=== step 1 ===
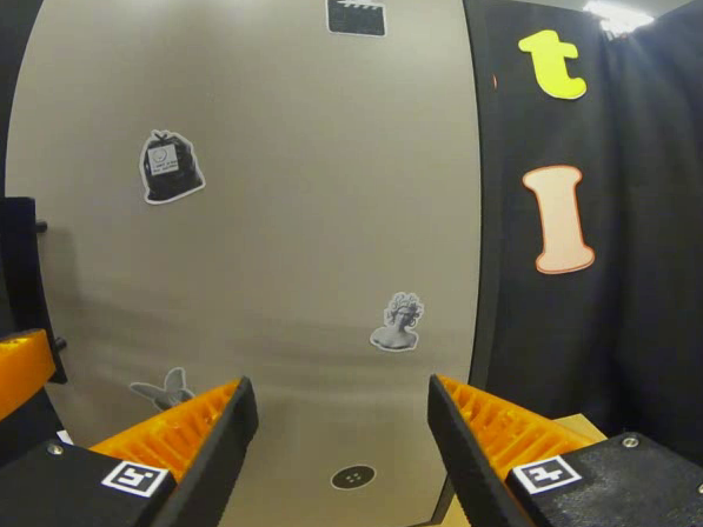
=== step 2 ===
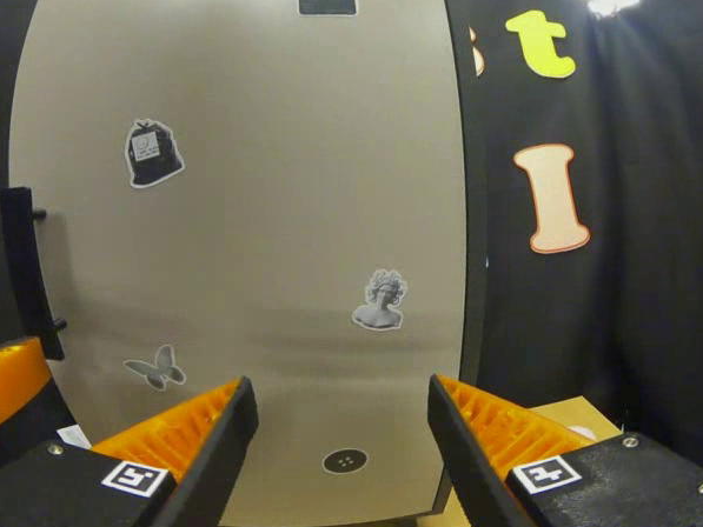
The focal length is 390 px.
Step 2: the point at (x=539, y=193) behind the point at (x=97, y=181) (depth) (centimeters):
58.8
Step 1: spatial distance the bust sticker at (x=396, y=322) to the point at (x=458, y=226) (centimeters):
9.7
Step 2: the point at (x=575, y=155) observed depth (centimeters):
81.2
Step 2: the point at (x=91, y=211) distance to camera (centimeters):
23.3
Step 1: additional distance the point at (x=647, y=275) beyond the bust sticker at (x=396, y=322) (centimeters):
47.4
